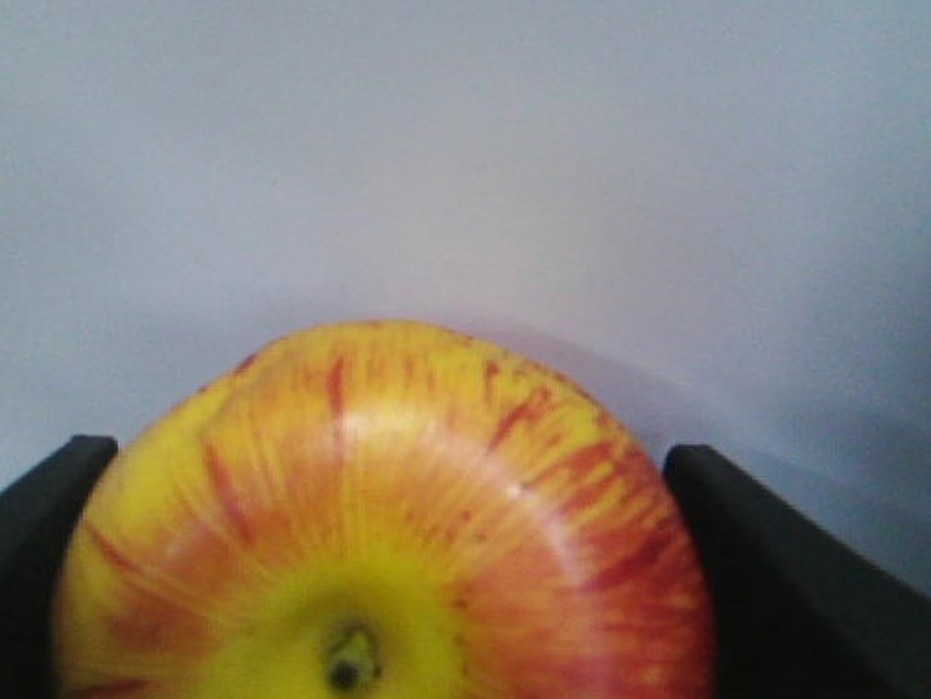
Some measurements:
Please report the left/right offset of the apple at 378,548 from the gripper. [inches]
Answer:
0.1 in left
